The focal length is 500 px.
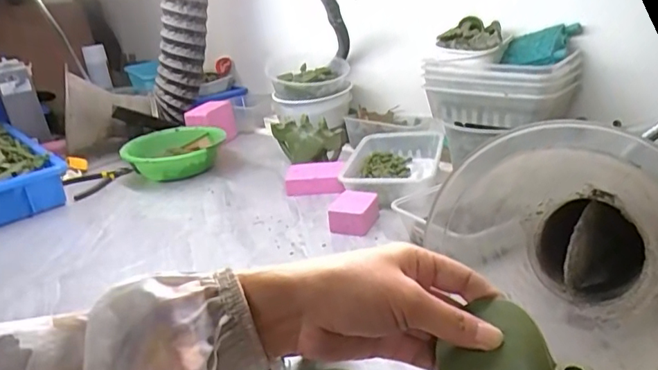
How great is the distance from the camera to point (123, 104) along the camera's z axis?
1121 mm

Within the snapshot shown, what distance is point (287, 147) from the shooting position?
96.7cm

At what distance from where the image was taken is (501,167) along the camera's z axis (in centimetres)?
42.1

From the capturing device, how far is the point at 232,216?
32.49 inches

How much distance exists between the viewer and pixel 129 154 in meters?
0.987

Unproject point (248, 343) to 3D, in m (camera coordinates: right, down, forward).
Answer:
(-0.042, 0.083, 0.264)

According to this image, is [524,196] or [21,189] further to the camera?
[21,189]

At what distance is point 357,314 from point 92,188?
0.853 metres

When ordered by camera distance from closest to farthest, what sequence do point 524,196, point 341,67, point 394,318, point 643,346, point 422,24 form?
point 394,318 < point 643,346 < point 524,196 < point 341,67 < point 422,24

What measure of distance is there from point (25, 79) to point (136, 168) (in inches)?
20.61

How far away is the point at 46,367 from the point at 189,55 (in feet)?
3.345

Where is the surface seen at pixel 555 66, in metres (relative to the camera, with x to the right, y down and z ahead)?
(0.315, -0.166, 0.701)

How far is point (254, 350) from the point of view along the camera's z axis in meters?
0.266

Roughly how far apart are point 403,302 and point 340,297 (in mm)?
35

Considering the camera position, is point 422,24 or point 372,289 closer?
point 372,289

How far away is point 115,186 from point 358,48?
56.1 centimetres

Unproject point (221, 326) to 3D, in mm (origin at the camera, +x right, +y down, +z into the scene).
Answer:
(-55, 72, 256)

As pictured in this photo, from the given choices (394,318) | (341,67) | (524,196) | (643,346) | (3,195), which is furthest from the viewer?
(341,67)

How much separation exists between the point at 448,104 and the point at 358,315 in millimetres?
586

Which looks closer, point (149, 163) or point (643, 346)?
point (643, 346)

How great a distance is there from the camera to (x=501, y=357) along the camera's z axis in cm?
29.0

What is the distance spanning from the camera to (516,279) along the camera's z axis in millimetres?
509

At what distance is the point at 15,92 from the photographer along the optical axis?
1.306 metres
